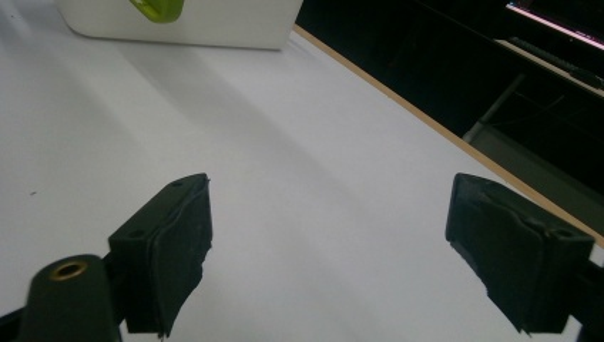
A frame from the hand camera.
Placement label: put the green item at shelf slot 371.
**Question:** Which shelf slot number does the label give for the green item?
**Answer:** The label says the green item goes in shelf slot 371.

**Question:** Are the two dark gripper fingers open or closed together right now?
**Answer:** Open, spread apart

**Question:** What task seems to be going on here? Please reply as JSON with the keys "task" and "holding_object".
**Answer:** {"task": "unclear; the gripper is over a mostly bare white tabletop, possibly before or between pick-and-place moves", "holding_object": false}

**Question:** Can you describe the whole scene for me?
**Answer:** Two dark gripper fingers reach in over a white tabletop that is mostly bare. At the top there is part of a white container-like object with something bright green in front of or over it. Beyond the table's tan edge the background is dark, with part of a lit screen in the upper right corner.

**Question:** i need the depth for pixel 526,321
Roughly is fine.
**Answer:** approximately 7 centimetres

